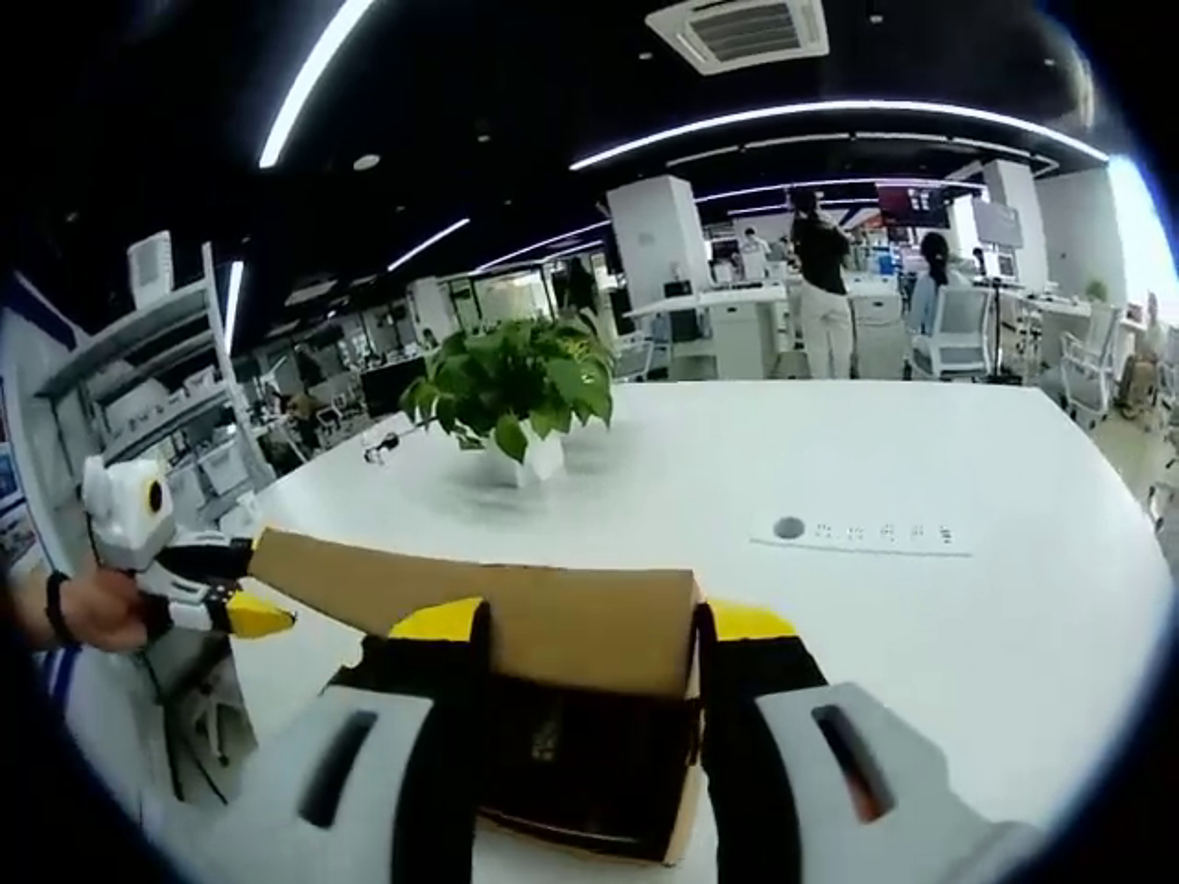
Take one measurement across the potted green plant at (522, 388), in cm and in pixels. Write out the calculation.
True span ≈ 22.7 cm
Edges: (465, 331), (565, 431)
Span in pixels = √((565 - 465)² + (431 - 331)²) = 141 px
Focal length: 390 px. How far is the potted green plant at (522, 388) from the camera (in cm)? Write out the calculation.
Depth = focal length × true span / span in pixels = 390 × 22.7 / 141 = 62.8 cm
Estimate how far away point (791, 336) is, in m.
2.614
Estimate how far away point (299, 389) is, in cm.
448.2
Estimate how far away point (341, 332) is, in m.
4.915
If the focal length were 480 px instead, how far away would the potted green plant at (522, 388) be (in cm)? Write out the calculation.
Depth = focal length × true span / span in pixels = 480 × 22.7 / 141 = 77.3 cm
